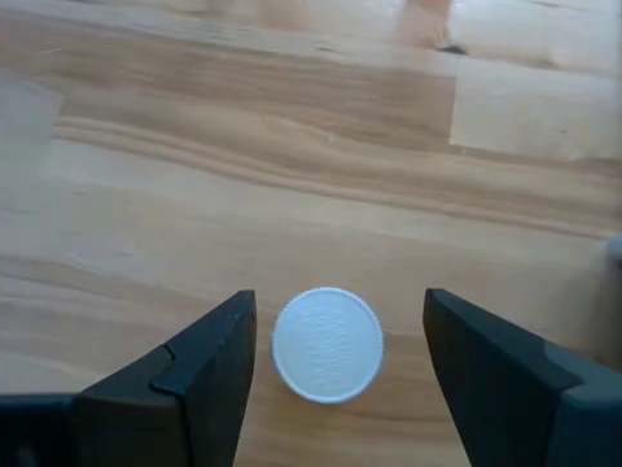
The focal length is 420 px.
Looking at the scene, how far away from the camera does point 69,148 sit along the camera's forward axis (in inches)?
7.21

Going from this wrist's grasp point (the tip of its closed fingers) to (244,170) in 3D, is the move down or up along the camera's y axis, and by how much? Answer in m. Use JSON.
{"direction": "up", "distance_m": 0.046}

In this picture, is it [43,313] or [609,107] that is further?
[609,107]

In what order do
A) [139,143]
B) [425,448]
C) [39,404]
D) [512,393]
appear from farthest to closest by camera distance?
[139,143] → [425,448] → [512,393] → [39,404]

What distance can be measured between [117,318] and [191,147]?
78 mm

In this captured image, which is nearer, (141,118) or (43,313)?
(43,313)

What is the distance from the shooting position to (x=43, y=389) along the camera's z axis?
15.7cm

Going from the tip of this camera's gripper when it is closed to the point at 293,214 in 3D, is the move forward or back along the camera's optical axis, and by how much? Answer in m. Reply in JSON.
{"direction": "forward", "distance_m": 0.070}

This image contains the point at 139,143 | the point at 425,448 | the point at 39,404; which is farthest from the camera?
the point at 139,143

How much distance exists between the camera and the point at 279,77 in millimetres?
197

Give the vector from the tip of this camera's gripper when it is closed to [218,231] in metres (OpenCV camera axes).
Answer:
(-0.048, -0.019, 0.067)

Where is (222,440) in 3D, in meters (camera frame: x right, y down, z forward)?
(-0.016, 0.038, 0.076)

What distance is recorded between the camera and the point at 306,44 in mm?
202

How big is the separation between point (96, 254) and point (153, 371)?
126mm

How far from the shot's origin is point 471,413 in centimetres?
8.3

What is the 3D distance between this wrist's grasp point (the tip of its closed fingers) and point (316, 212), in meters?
0.076

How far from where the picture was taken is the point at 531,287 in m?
0.174

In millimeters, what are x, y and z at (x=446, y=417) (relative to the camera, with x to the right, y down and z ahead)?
(52, 70, 160)

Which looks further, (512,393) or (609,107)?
(609,107)

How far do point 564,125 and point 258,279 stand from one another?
0.157 metres

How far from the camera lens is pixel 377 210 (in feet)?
0.593

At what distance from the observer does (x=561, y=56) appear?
20.4 centimetres

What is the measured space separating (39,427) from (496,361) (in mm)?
68

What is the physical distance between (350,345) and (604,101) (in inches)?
7.28

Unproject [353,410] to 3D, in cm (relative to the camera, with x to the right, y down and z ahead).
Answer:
(1.6, 6.7, 15.9)

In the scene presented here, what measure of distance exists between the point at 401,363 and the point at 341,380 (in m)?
0.074

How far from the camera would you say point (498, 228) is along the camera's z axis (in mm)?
180
